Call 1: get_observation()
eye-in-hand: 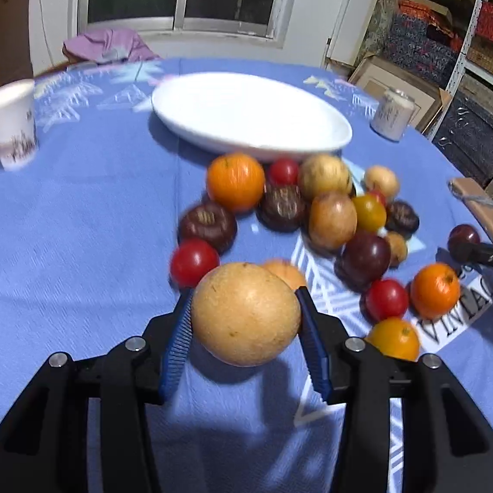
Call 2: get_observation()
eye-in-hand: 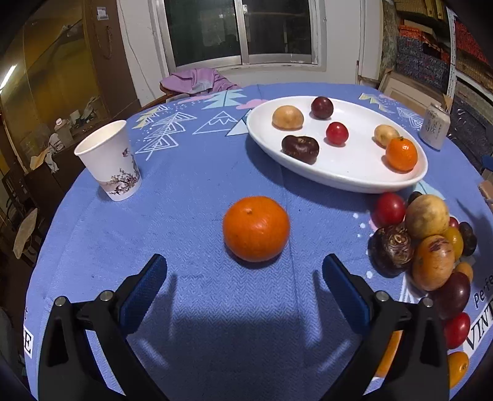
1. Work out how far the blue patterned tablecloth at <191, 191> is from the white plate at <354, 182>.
0.159 m
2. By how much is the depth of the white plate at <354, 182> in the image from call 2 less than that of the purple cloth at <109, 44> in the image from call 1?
0.651 m
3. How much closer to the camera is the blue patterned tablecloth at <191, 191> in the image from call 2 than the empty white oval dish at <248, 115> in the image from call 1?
0.145 m
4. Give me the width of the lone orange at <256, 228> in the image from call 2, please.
0.045 m
